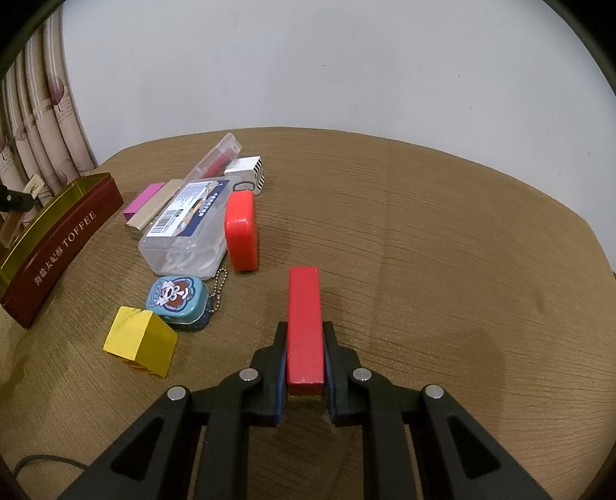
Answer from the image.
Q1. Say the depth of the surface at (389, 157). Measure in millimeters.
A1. 273 millimeters

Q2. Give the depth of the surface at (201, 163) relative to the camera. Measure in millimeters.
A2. 208 millimeters

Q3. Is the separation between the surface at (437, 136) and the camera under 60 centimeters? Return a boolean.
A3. true

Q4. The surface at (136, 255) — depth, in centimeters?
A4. 18.5 centimeters

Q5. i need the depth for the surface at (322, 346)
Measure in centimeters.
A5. 9.3 centimeters

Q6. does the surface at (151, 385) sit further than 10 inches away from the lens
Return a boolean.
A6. false

